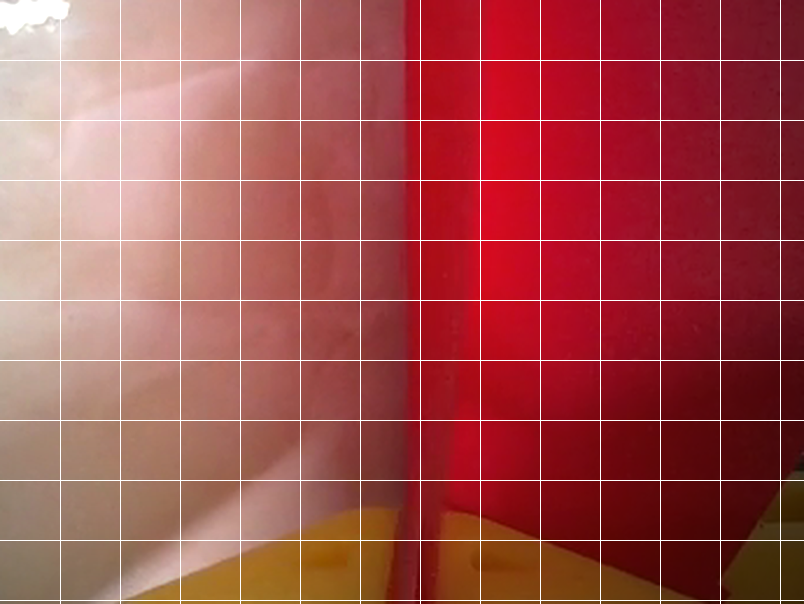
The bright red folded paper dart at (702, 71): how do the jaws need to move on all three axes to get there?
Right by 2.9cm; up by 4.5cm; forward by 2.0cm.
